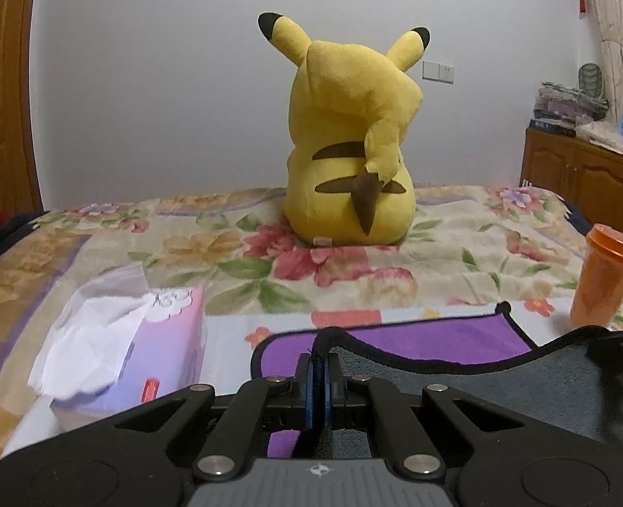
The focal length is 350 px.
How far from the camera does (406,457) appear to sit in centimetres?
5.7

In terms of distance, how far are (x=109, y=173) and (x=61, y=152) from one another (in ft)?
1.011

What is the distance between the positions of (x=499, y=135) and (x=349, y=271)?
5.241 feet

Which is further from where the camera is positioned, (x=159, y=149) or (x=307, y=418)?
(x=159, y=149)

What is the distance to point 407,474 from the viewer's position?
5.3 cm

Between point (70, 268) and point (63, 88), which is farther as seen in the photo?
point (63, 88)

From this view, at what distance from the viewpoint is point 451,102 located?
152.1cm

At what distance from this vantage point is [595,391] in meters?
0.179

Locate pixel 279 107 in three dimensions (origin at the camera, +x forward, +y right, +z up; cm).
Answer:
(144.6, -14.4, 64.8)

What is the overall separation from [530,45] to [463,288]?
5.928ft

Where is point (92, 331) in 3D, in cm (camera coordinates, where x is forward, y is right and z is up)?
(22.0, -16.5, -5.5)

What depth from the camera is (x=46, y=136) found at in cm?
128.0

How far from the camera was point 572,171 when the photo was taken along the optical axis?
1304 millimetres

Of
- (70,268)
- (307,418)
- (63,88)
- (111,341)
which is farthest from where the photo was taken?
(63,88)

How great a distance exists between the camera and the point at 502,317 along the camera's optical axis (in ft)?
1.203

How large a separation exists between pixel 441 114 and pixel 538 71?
2.360 ft

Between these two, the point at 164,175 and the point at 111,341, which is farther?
the point at 164,175

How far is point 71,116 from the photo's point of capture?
1.279 meters

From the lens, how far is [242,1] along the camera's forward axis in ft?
3.985

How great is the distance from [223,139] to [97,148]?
625 millimetres

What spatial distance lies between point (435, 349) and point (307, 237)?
0.330 m

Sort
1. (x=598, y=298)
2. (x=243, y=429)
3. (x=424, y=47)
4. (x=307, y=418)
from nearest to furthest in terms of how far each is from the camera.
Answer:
1. (x=243, y=429)
2. (x=307, y=418)
3. (x=598, y=298)
4. (x=424, y=47)

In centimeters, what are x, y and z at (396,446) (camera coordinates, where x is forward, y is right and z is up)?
(6.1, 1.7, -3.9)
